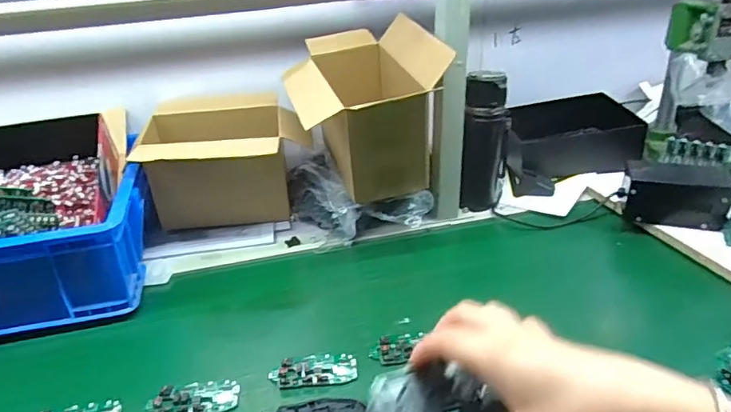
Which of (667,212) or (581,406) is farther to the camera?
(667,212)

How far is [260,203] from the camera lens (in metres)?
0.866

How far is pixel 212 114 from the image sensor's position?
2.987 ft

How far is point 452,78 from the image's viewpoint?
76.5 centimetres

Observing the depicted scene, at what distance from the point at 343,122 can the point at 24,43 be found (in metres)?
0.926

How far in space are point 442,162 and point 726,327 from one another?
0.473 metres

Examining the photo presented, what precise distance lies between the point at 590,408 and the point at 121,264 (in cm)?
58.8

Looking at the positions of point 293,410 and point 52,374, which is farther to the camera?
point 52,374

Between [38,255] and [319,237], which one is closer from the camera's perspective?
[38,255]

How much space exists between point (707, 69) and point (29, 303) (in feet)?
3.697

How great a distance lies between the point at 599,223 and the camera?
2.957 ft

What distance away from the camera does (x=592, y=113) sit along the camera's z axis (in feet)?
3.606

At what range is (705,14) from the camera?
0.865 meters

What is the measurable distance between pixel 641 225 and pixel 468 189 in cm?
27.5

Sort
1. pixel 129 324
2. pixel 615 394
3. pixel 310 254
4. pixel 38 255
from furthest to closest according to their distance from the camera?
pixel 310 254 > pixel 129 324 > pixel 38 255 > pixel 615 394

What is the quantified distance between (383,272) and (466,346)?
0.546m

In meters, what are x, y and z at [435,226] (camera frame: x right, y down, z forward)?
(0.119, 0.036, 0.869)

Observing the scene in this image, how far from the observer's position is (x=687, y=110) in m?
0.952

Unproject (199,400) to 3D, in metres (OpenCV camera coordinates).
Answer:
(-0.183, 0.213, 0.538)

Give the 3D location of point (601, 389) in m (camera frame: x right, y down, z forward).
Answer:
(0.120, 0.093, 0.261)

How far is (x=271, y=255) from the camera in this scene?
808mm

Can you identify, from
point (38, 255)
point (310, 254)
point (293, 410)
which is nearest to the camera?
point (293, 410)

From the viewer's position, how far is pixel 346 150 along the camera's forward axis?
0.747 meters
